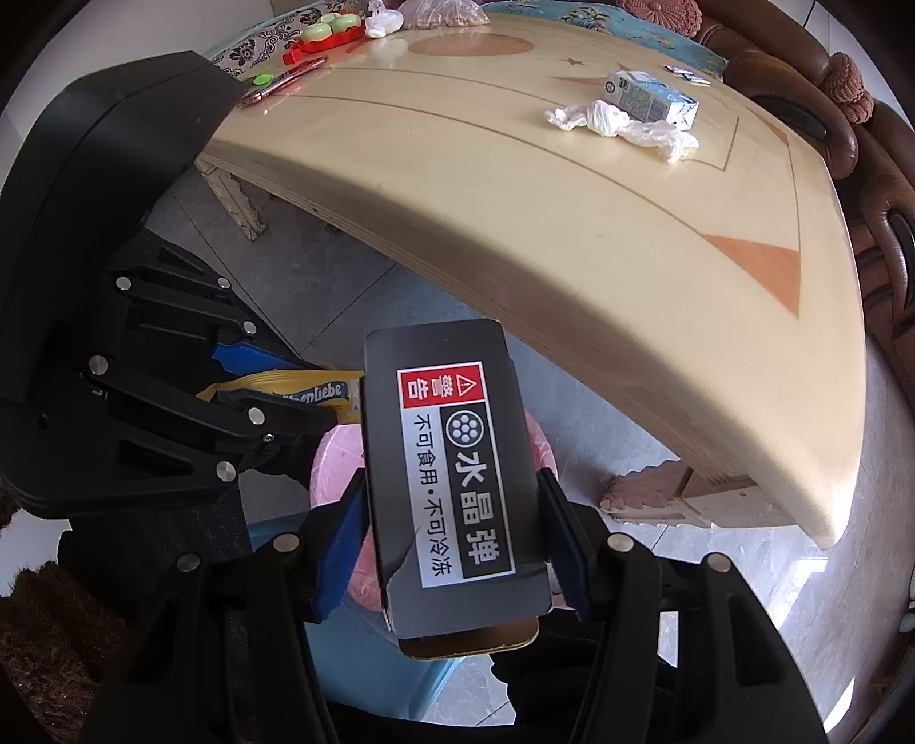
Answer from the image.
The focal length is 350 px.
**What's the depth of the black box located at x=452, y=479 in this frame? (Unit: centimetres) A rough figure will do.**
Looks like 10 cm.

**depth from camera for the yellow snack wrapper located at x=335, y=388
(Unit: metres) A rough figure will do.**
0.16 m from the camera.

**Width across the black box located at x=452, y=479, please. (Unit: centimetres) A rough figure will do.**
I'd estimate 5 cm.

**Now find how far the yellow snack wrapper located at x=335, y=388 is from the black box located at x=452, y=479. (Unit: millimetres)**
My estimate is 80 mm.

